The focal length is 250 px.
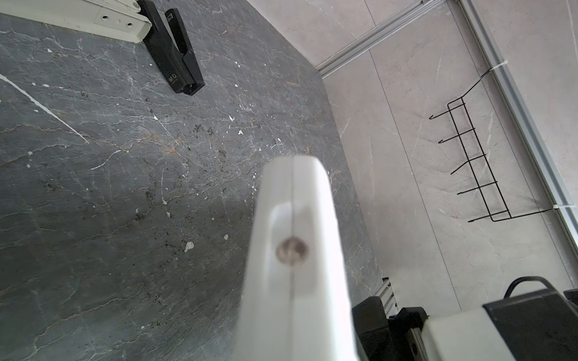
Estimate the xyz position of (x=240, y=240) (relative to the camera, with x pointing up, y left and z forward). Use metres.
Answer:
(-0.076, 0.064, 0.343)

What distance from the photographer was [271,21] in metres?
0.71

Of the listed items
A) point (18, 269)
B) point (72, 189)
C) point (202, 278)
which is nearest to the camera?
point (18, 269)

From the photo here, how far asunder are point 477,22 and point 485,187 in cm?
43.8

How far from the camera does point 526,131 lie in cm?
60.2

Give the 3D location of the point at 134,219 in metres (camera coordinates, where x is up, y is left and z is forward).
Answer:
(-0.034, 0.144, 0.248)

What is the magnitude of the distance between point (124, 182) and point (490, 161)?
0.82m

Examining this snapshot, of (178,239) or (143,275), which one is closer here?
(143,275)

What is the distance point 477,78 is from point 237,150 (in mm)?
726

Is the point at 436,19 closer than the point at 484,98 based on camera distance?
No

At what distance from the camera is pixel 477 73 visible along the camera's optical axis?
0.69 m

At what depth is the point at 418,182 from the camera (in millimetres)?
759

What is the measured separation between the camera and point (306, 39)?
80.4cm

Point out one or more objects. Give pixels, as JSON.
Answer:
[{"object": "remote", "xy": [290, 283]}]

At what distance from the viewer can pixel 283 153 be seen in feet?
1.68

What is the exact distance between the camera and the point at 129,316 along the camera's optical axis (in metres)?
0.22

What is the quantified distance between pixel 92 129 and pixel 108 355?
180 millimetres

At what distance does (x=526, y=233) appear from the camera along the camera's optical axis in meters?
0.60
